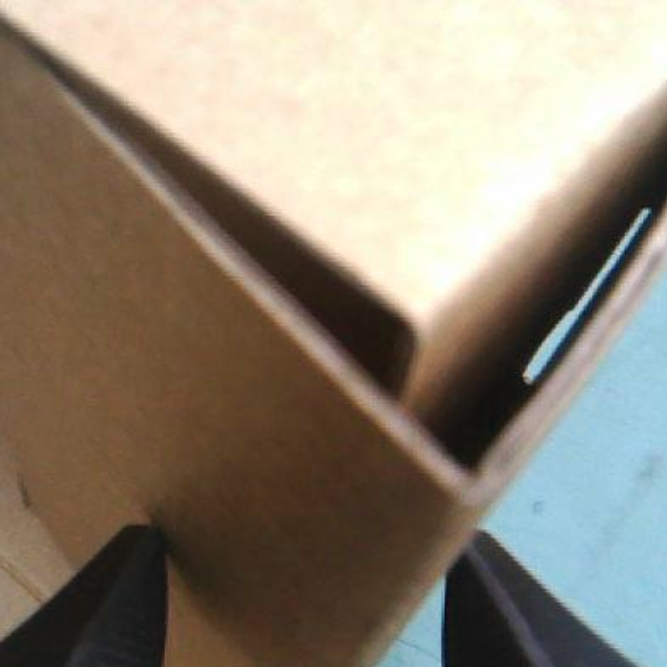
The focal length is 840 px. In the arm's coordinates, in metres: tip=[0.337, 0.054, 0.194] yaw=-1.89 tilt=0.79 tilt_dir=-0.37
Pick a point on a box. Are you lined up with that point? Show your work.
Box: at (265, 340)
Going straight down, the gripper lands at: (305, 588)
Error right in the image ≈ -0.008 m
Error up in the image ≈ 0.008 m
Image right, in the arm's axes = (cos(yaw), sin(yaw)) = (cos(-1.89), sin(-1.89)) = (-0.314, -0.949)
Image up, in the arm's axes = (-sin(yaw), cos(yaw)) = (0.949, -0.314)
Move = error right · image right + error up · image up = -0.008 · (-0.314, -0.949) + 0.008 · (0.949, -0.314) = (0.010, 0.005) m
Goal = tip + move = (0.337, 0.054) + (0.010, 0.005) = (0.347, 0.059) m
Distance to move = √(0.010² + 0.005²) = 0.011 m
Lined up (within 0.02 m)? 0.011 < 0.02, so yes
